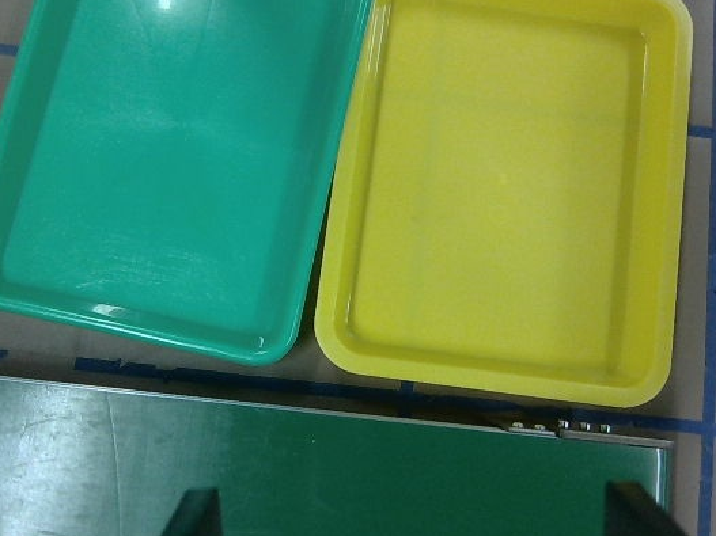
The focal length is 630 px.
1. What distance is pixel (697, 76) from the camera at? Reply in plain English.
Looks like 51 cm.
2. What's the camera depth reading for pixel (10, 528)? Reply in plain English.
About 39 cm from the camera.
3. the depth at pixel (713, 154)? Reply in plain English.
Close to 51 cm.
